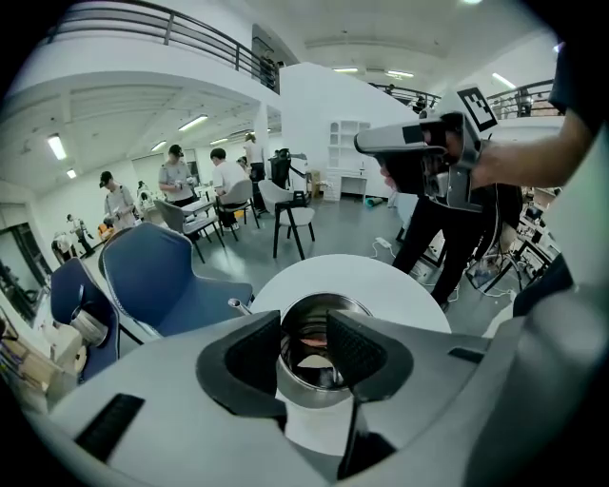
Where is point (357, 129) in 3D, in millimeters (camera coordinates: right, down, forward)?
(1294, -2784, 2943)

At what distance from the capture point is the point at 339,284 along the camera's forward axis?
419 millimetres

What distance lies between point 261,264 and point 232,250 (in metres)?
0.556

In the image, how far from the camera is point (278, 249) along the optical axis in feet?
6.104

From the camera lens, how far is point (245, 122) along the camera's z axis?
4511mm

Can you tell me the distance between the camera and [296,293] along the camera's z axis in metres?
0.392

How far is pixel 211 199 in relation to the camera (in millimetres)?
2211

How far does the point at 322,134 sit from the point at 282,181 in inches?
79.20

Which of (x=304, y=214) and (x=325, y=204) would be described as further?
(x=325, y=204)

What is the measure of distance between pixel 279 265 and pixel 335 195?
263.1 cm

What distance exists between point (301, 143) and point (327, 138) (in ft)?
2.487

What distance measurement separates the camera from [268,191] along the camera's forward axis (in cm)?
144.8

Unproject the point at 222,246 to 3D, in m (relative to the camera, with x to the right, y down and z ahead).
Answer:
(-1.215, 0.081, 1.933)

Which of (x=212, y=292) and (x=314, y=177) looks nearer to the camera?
(x=212, y=292)

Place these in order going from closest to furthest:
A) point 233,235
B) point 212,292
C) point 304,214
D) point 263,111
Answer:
point 212,292 < point 304,214 < point 233,235 < point 263,111

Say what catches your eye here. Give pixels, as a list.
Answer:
- pale tea bag [312, 360]

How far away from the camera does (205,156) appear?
5.942m

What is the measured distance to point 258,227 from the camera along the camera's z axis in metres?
2.388
